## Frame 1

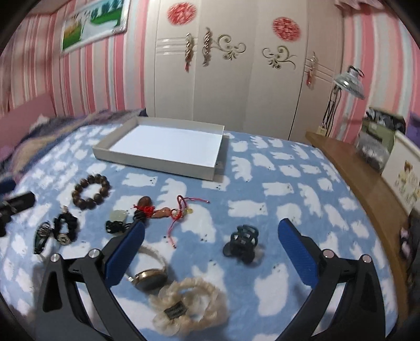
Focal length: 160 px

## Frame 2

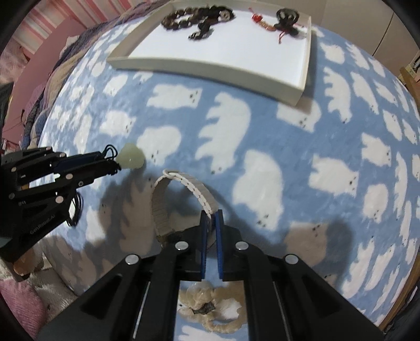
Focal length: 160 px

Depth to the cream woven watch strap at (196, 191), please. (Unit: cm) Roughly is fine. 13
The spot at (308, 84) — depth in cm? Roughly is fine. 17
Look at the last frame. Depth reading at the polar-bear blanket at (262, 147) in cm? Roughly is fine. 17
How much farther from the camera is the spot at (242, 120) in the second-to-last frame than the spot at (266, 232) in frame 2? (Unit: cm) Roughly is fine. 107
